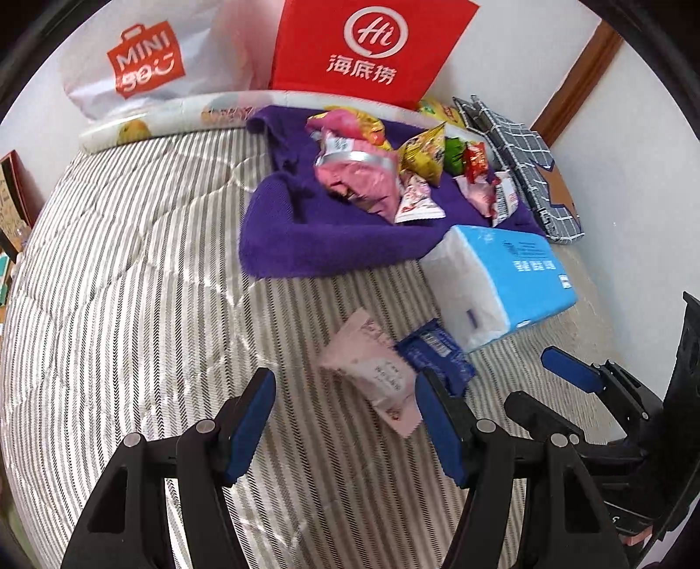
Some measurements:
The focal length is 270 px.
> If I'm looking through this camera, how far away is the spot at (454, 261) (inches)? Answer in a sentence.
The camera is separated from the spot at (454, 261) by 7.3 inches.
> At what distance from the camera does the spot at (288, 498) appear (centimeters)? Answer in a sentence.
Seen from the camera, the spot at (288, 498) lies at a depth of 11.7 centimeters.
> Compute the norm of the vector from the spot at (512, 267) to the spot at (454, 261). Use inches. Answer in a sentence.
A string stretched from the spot at (512, 267) to the spot at (454, 261) would measure 1.8 inches.
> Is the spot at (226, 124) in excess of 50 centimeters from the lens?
no
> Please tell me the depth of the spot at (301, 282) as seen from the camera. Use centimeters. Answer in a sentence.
The distance from the camera to the spot at (301, 282) is 18.5 centimeters.
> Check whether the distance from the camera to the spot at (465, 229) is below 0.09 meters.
no
